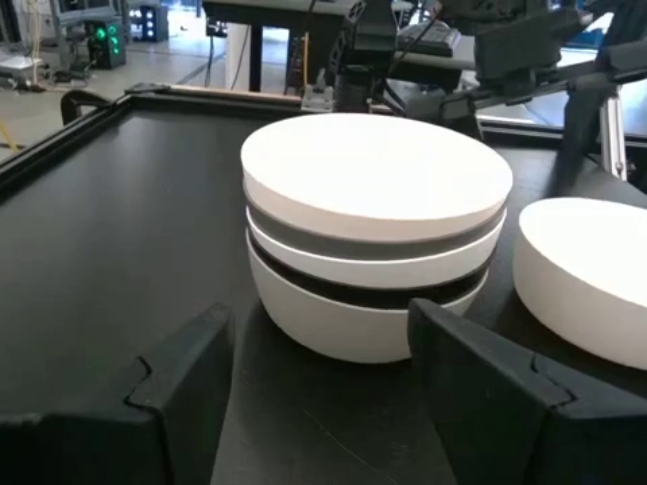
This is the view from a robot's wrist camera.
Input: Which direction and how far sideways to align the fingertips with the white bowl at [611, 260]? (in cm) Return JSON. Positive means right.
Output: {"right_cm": 26.5}
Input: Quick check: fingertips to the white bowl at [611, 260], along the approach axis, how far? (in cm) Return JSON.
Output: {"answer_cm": 24.3}
